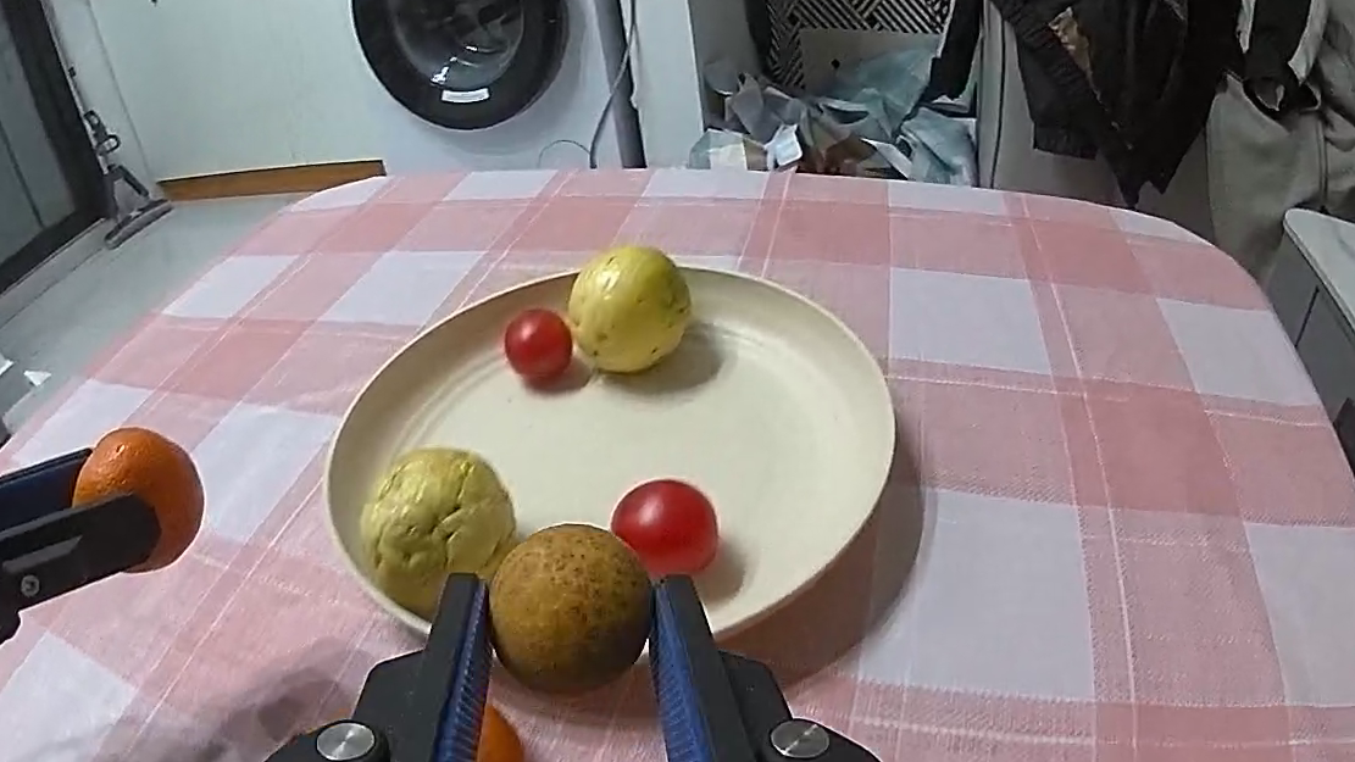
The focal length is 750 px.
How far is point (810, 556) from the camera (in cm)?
20.4
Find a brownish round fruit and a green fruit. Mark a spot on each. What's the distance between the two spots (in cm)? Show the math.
Brownish round fruit: at (568, 595), depth ~ 10.8 cm
Green fruit: at (629, 309), depth ~ 27.3 cm
Difference in the image plane ~ 7.0 cm
Depth difference = 27.3 - 10.8 = 16.5 cm
Distance = sqrt(difference in the image plane**2 + depth difference**2) = sqrt(7.0**2 + 16.5**2) = 17.9 cm
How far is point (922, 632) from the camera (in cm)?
19.0
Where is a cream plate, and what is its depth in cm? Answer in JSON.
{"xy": [772, 402], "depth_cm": 27.0}
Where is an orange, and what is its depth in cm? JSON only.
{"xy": [142, 462], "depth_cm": 16.8}
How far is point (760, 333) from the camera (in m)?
0.29
